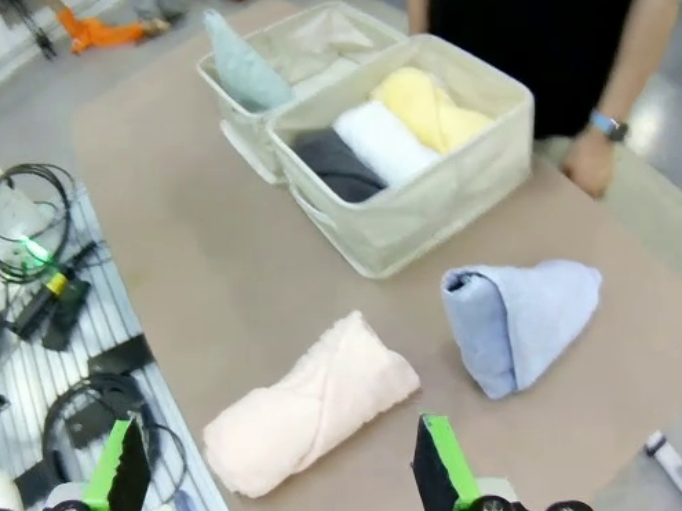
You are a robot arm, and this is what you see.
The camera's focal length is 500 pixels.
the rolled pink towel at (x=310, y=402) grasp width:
0.088 metres.
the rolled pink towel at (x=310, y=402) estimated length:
0.210 metres.
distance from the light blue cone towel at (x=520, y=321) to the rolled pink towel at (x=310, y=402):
0.208 metres.
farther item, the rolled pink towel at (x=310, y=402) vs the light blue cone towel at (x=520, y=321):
The rolled pink towel.
